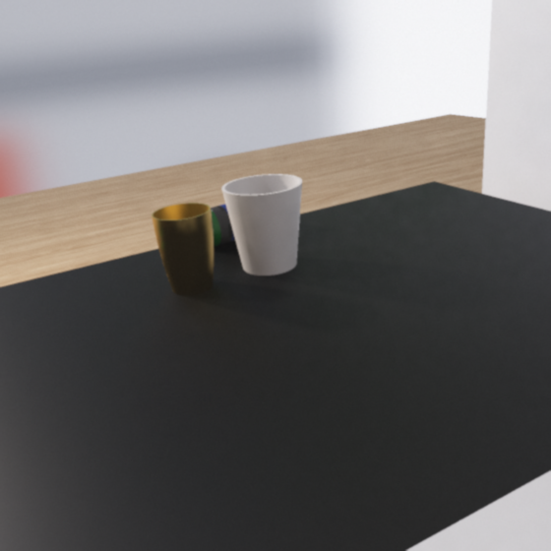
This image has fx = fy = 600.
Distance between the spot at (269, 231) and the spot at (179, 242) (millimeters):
100 mm
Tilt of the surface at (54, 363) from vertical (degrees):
90 deg
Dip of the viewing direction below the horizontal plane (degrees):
23 deg
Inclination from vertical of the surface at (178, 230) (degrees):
2 deg
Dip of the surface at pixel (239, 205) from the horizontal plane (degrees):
82 deg
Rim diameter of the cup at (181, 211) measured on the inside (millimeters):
60 mm
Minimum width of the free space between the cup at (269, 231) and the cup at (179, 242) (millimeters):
23 mm
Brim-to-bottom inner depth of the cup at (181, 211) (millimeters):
82 mm
